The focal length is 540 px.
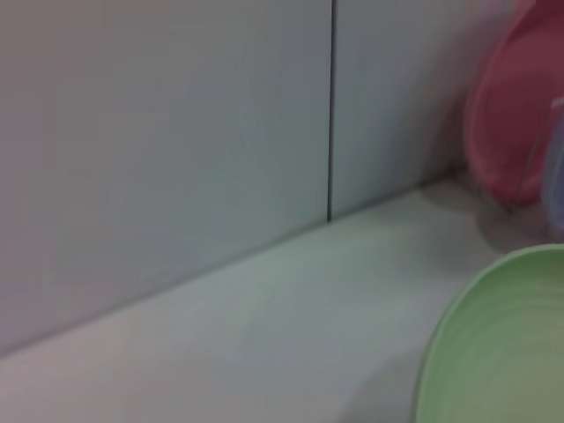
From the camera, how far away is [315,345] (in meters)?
0.387

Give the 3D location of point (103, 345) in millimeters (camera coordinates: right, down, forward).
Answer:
(-127, 97, 400)

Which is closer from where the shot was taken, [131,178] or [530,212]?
[131,178]

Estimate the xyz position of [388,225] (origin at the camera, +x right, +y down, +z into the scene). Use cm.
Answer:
(10.1, 1.0, 48.2)

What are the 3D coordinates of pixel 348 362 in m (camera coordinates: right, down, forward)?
(0.050, 0.104, 0.374)

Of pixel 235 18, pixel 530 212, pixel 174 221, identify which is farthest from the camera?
pixel 530 212

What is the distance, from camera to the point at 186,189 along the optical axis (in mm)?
387

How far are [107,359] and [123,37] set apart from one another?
8.83 inches

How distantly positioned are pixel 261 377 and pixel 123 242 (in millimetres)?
136

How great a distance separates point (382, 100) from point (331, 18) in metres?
0.092

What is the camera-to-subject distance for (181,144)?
36.5 cm

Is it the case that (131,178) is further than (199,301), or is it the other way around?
(199,301)

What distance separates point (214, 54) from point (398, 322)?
0.230 m

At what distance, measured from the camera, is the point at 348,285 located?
0.429 metres

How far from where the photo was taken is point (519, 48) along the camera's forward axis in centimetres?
42.1

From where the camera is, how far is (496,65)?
0.420 metres

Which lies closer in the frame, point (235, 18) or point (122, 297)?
point (235, 18)

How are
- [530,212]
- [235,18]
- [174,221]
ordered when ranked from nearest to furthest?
[235,18] → [174,221] → [530,212]

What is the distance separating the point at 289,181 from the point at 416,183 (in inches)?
5.92

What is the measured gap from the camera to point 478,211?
488 mm

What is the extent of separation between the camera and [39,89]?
298mm

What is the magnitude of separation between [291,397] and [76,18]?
0.263m

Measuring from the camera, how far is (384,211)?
0.498 metres
